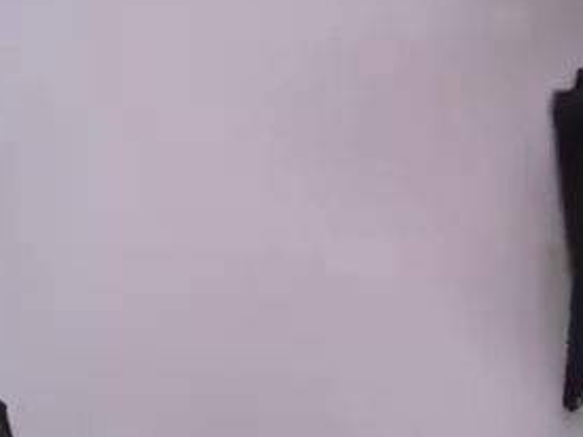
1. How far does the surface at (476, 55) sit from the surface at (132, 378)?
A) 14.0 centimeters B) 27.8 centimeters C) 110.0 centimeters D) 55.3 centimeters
A) 14.0 centimeters
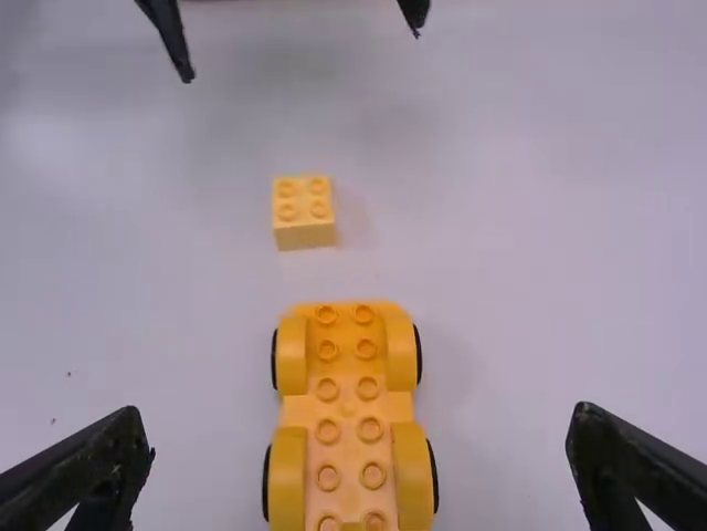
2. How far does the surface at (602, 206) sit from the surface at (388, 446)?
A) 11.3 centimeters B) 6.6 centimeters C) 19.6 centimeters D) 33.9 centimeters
C) 19.6 centimeters
